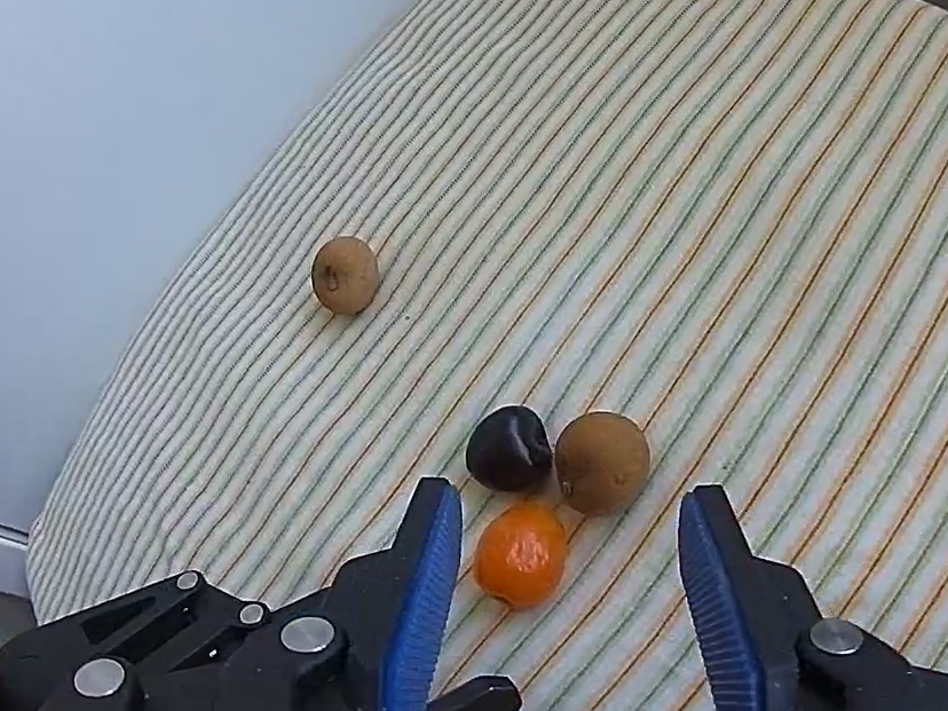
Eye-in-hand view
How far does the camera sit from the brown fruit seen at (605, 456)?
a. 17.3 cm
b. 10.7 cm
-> a.
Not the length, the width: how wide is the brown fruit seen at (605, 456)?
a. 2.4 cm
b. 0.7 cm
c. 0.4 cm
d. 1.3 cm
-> a.
